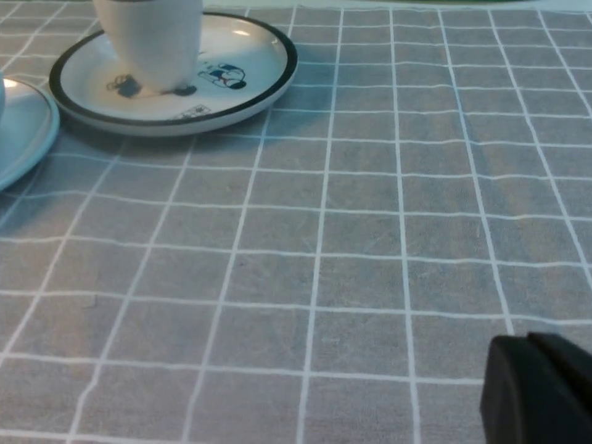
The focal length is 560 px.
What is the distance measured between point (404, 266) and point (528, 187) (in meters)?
0.107

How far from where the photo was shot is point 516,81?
44.2cm

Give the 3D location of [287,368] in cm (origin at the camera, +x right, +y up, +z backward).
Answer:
(-0.4, -6.7, -25.6)

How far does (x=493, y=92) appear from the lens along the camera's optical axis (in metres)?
0.432

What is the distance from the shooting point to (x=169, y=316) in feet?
0.925

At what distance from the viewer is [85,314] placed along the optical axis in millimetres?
286

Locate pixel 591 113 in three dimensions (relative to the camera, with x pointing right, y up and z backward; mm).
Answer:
(216, 80, -404)

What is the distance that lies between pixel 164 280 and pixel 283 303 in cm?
6.7

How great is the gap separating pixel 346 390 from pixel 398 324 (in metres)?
0.045

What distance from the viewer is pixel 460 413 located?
0.234m

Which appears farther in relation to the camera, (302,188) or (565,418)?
(302,188)

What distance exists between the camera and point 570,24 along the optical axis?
517 mm

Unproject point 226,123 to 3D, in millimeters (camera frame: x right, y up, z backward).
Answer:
(-48, 68, -386)

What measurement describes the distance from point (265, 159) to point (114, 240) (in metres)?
0.112

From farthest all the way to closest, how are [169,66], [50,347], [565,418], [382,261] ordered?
[169,66], [382,261], [50,347], [565,418]

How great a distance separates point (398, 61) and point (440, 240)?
0.720 feet

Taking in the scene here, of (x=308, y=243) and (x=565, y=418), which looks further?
(x=308, y=243)

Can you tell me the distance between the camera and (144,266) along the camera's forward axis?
309 mm

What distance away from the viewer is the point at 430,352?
258 millimetres

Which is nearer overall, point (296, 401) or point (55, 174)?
point (296, 401)

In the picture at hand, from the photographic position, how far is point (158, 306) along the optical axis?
0.288 m

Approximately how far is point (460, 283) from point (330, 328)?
0.244 feet

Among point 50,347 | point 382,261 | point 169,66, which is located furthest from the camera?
point 169,66
